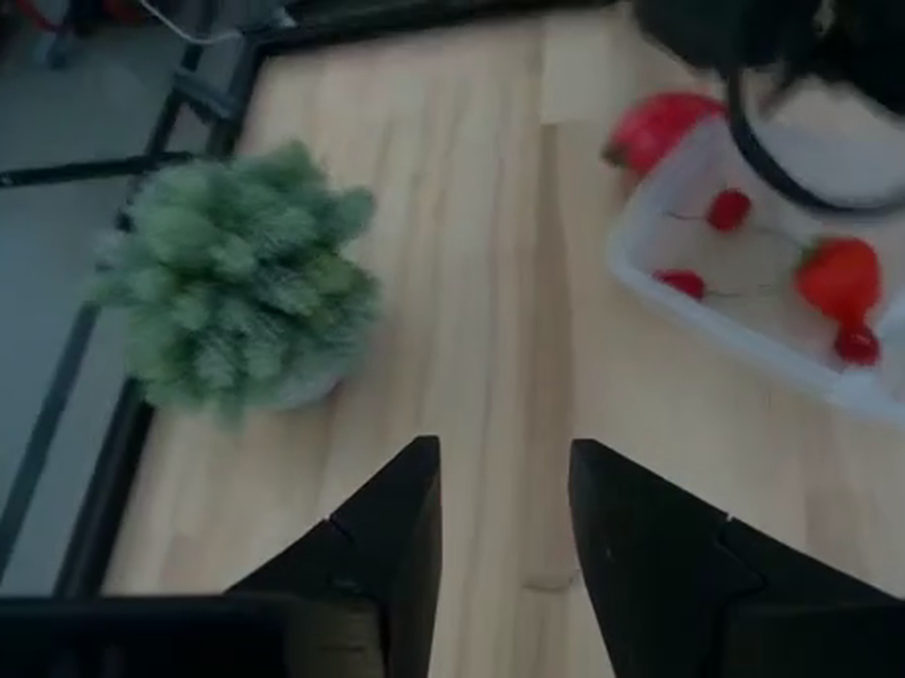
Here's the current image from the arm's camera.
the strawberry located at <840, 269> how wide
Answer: 0.042 m
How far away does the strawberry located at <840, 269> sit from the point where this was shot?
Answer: 0.319 m
